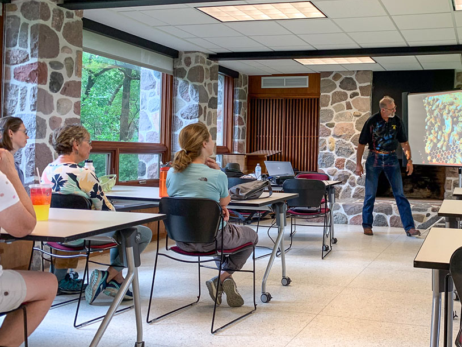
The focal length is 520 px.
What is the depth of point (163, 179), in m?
3.766
